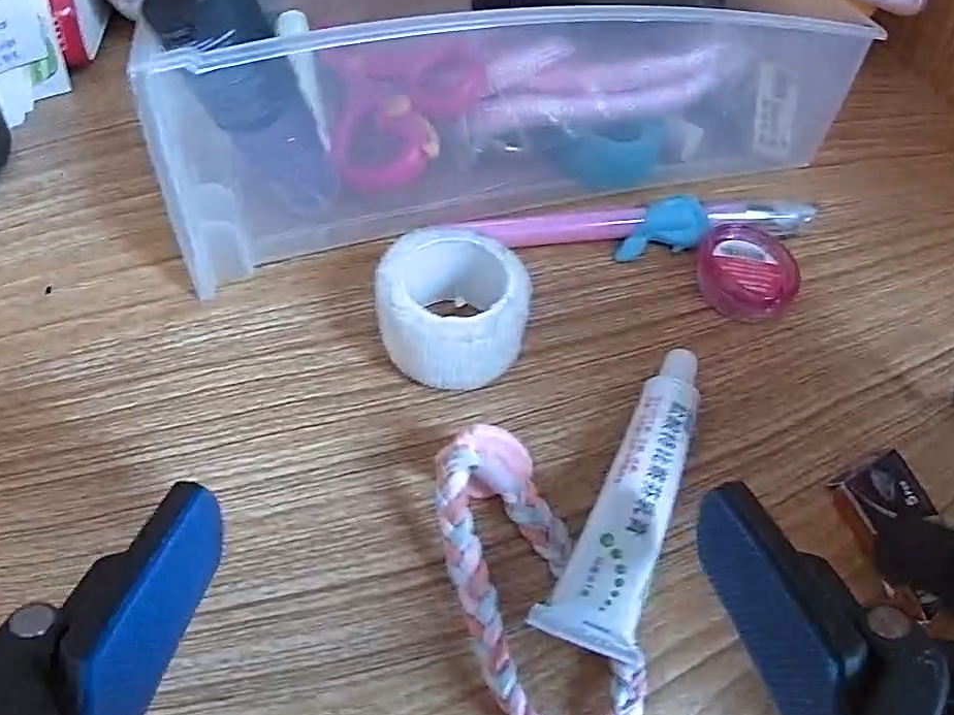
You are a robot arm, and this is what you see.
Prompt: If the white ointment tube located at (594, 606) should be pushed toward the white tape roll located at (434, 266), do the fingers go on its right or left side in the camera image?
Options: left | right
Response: right

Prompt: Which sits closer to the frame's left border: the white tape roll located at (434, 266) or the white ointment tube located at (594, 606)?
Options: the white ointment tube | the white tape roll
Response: the white tape roll

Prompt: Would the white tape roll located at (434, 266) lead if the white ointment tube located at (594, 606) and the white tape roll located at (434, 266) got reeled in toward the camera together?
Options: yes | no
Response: no

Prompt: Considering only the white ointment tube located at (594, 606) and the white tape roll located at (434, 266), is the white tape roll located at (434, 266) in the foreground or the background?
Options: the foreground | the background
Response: the background

